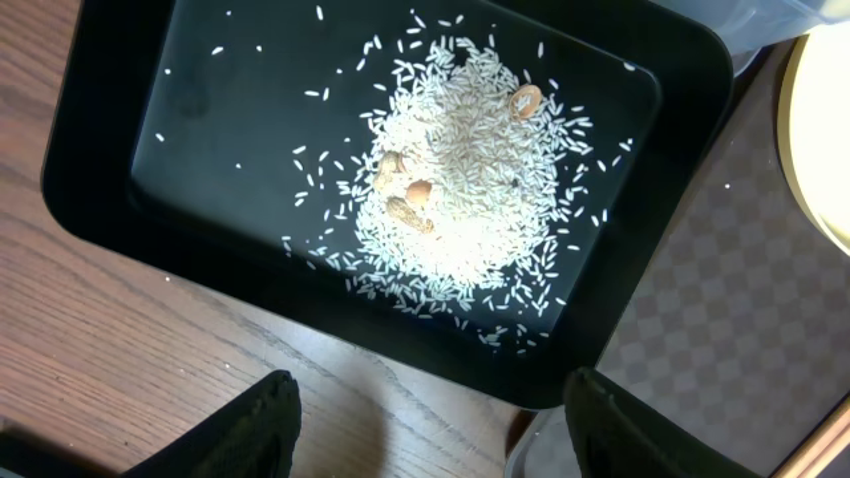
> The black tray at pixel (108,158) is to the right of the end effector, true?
no
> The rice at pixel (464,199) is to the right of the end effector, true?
yes
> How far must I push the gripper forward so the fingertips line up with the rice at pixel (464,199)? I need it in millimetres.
The rice at pixel (464,199) is 139 mm ahead.
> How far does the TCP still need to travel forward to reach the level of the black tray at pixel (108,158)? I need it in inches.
Something like 5.6 in.
